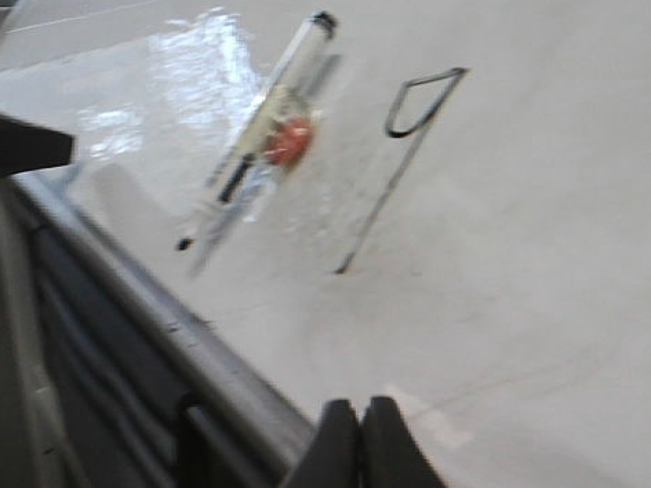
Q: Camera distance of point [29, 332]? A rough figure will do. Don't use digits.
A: One hundred four centimetres.
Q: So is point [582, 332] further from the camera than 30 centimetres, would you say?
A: Nope.
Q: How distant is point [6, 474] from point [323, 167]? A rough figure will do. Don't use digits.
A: One hundred six centimetres.
